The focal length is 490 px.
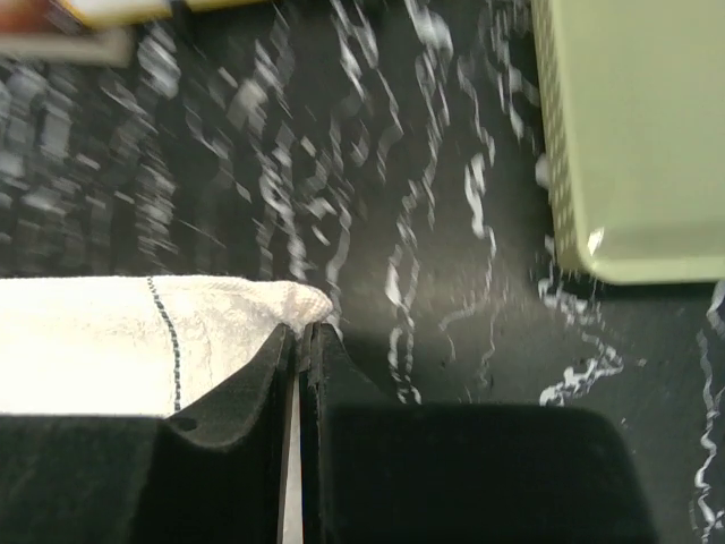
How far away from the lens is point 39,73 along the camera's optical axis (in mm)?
410

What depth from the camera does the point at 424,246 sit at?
1.123 ft

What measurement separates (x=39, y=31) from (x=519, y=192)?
413 millimetres

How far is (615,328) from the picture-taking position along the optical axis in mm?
319

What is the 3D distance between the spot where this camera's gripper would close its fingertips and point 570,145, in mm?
184

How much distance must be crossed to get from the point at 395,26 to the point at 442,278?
0.189 metres

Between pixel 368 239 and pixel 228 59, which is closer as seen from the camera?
pixel 368 239

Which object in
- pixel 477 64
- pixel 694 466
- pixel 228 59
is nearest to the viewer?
pixel 694 466

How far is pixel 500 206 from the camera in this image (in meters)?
0.338

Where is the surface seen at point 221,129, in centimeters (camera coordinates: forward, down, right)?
(37.7, -11.1, -11.0)

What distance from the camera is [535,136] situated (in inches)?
13.38

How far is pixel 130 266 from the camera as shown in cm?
37.4

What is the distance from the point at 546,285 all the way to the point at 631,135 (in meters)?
0.110

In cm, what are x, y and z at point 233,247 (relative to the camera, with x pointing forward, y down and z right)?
(36.3, -1.8, -9.7)

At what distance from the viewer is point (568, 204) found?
280 mm

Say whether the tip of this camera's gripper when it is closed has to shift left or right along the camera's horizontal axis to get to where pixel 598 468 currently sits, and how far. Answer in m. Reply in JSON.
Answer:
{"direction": "right", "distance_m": 0.034}

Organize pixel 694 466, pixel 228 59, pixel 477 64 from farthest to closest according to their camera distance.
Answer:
pixel 228 59, pixel 477 64, pixel 694 466

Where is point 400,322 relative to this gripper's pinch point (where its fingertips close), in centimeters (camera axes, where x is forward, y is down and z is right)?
(19.1, 1.6, 4.4)

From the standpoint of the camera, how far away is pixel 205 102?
1.251 ft

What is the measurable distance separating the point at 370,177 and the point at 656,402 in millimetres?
232

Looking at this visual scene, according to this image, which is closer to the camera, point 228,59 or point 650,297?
point 650,297

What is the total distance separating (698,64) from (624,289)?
0.151 meters

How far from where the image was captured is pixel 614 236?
0.321 metres

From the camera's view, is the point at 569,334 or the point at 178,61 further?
the point at 178,61

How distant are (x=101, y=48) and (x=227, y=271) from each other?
0.712 ft

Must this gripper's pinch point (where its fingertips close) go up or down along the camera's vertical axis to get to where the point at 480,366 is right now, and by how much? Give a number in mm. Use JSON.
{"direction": "down", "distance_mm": 43}

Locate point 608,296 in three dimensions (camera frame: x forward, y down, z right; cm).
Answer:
(32.2, 1.6, 15.5)
